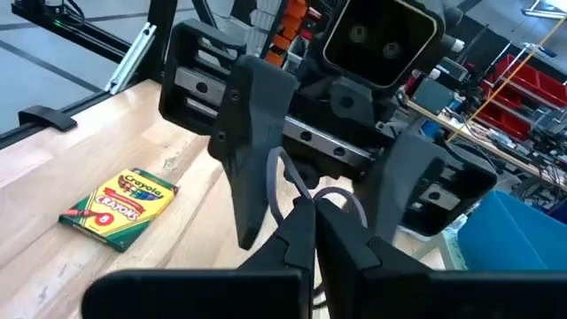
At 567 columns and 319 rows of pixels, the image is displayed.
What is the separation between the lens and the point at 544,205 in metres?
2.701

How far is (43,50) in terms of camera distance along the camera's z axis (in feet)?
6.260

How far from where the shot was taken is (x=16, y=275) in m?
0.245

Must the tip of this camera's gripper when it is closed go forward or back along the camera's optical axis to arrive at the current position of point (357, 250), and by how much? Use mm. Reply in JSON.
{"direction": "back", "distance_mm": 43}

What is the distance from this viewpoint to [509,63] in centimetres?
407.2

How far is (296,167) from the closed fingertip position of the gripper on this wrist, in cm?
6.8

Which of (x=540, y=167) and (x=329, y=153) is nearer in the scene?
(x=329, y=153)

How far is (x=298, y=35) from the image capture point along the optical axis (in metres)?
2.194

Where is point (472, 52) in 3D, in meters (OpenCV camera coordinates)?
(2.761, -1.591, 4.157)

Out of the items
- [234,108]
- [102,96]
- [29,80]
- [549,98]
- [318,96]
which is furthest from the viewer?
[549,98]

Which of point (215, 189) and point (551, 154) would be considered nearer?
point (215, 189)

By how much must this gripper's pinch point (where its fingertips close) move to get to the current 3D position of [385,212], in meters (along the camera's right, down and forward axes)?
(0.030, 0.002, 0.005)

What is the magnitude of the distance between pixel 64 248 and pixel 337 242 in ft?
1.031

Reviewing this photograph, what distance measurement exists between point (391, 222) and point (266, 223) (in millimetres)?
325

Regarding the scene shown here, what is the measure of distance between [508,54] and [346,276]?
5.382 meters

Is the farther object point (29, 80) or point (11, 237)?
point (29, 80)

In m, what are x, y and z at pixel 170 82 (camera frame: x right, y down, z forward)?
(-0.061, -0.042, 0.151)

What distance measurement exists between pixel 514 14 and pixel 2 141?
5.531m

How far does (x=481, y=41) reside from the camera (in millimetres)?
4075

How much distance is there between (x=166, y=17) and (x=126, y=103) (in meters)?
0.178

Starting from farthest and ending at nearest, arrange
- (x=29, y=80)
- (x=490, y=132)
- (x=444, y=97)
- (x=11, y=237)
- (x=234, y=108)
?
(x=490, y=132) → (x=444, y=97) → (x=29, y=80) → (x=11, y=237) → (x=234, y=108)

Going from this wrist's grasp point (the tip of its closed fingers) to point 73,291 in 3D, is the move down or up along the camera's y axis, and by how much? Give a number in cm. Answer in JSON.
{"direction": "down", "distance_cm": 9.8}

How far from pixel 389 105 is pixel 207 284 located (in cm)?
15.2

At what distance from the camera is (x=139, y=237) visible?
1.046ft

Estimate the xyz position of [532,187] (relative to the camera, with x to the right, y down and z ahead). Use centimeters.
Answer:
(216.5, 22.9, 246.6)

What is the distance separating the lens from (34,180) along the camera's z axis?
316 mm

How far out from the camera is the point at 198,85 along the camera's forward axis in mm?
152
